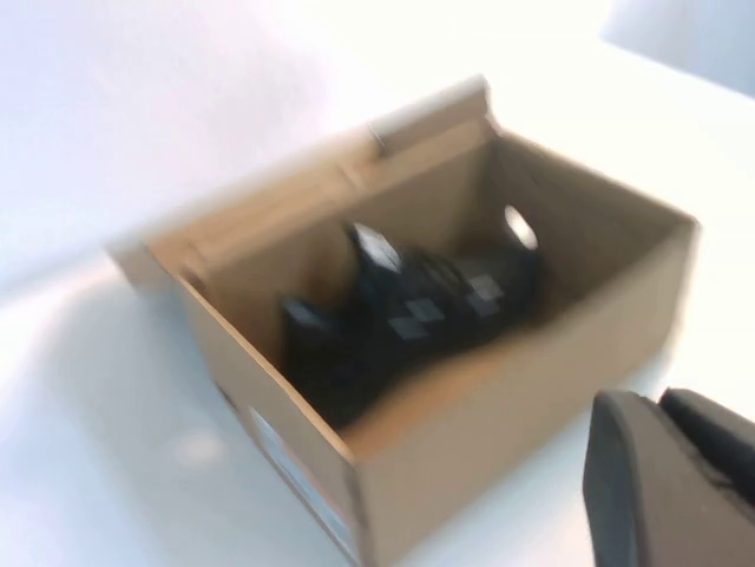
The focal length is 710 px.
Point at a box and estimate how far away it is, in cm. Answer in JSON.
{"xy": [472, 438], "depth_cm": 43.9}
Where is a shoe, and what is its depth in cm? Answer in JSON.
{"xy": [401, 307], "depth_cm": 56.5}
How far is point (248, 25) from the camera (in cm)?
70.5
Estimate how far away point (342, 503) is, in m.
0.42
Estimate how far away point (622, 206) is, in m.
0.57
